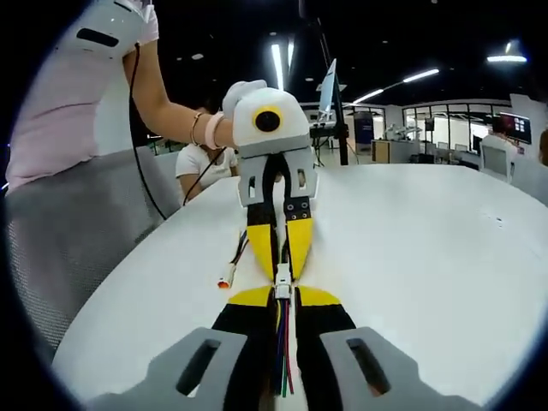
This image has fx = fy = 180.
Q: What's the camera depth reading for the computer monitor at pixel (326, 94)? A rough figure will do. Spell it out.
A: Fifty-nine centimetres
